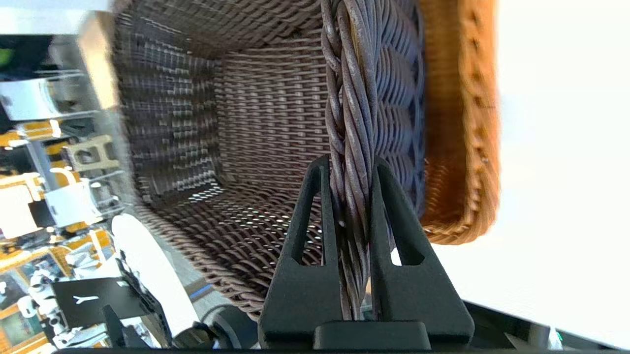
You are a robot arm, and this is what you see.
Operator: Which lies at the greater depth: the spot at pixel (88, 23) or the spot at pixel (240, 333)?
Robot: The spot at pixel (88, 23).
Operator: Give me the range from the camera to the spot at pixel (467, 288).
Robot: 28 centimetres.
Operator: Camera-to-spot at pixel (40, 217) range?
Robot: 393 centimetres.
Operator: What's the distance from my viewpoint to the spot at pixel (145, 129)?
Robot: 33 centimetres.
